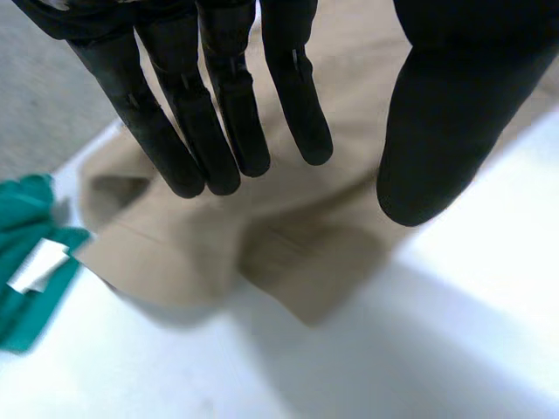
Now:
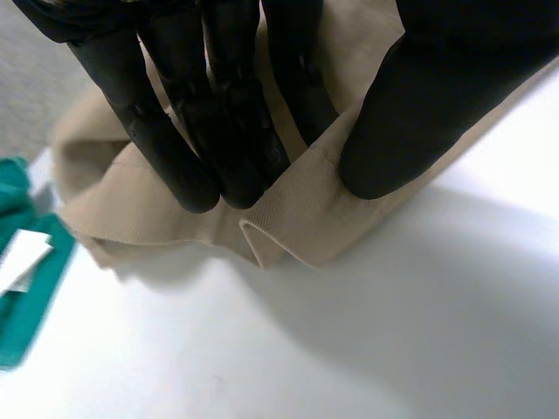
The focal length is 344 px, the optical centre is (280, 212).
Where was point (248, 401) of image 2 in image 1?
[205, 390]
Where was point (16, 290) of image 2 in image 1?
[34, 289]
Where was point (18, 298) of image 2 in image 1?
[35, 296]
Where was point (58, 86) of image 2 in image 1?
[85, 111]
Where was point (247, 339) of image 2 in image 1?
[212, 345]
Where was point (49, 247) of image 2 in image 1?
[65, 256]
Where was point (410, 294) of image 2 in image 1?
[328, 324]
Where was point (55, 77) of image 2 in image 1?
[85, 103]
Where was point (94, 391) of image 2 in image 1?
[90, 376]
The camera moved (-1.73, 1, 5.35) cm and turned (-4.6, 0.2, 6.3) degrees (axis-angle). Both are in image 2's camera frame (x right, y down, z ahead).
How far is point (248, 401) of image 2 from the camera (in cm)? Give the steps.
Match in image 1: (205, 390)
Lens distortion: small
Corrected for the turn = (205, 390) rotated by (4.6, -0.2, -6.3) degrees = (224, 363)
Parallax in y = 363 - 401 = -38 px
Pixels from centre = 363 - 212 = 151 px
Depth = (focal length * move down - pixels from centre * move ahead) / parallax = (344 * 1 - 151 * 5.35) / (-38) = (344 - 807.85) / (-38) = -463.85 / (-38) = 12.2 cm
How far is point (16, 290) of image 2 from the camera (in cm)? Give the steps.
Match in image 1: (34, 289)
Lens distortion: small
Corrected for the turn = (34, 289) rotated by (4.6, -0.2, -6.3) degrees = (45, 287)
Parallax in x = 45 - 16 = 29 px
Pixels from centre = 45 - 280 = -235 px
Depth = (focal length * move right - pixels from centre * move ahead) / parallax = (344 * (-1.73) - (-235) * 5.35) / 29 = (-595.12 - (-1257.25)) / 29 = 662.13 / 29 = 22.8 cm
